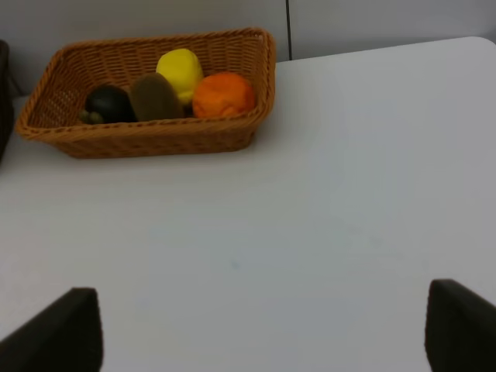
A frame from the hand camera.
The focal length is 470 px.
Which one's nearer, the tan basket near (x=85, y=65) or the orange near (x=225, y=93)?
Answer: The orange is closest.
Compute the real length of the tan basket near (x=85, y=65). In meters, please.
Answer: Approximately 0.290 m.
